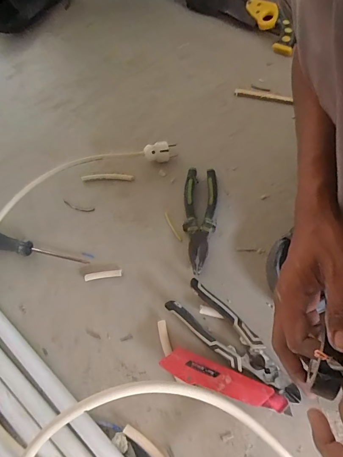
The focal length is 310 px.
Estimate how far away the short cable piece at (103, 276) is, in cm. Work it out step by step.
Edges: (84, 278), (122, 272)
Physical size across the view ≈ 5.8 cm
Size in pixels = sqrt((122 - 84)^2 + (278 - 272)^2) = 38 px
Distance from the camera = focal length * physical size / size in pixels = 310 * 5.8 / 38 = 47.3 cm
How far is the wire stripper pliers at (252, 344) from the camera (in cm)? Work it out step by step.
Edges: (192, 288), (295, 385)
Physical size across the view ≈ 18.0 cm
Size in pixels = sqrt((295 - 192)^2 + (385 - 288)^2) = 141 px
Distance from the camera = focal length * physical size / size in pixels = 310 * 18.0 / 141 = 39.6 cm
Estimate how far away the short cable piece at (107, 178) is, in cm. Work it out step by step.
Edges: (80, 178), (134, 177)
Physical size across the view ≈ 9.5 cm
Size in pixels = sqrt((134 - 80)^2 + (178 - 177)^2) = 54 px
Distance from the camera = focal length * physical size / size in pixels = 310 * 9.5 / 54 = 54.5 cm
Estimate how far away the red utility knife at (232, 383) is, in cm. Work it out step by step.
Edges: (164, 357), (285, 409)
Physical size across the view ≈ 16.1 cm
Size in pixels = sqrt((285 - 164)^2 + (409 - 357)^2) = 132 px
Distance from the camera = focal length * physical size / size in pixels = 310 * 16.1 / 132 = 37.8 cm
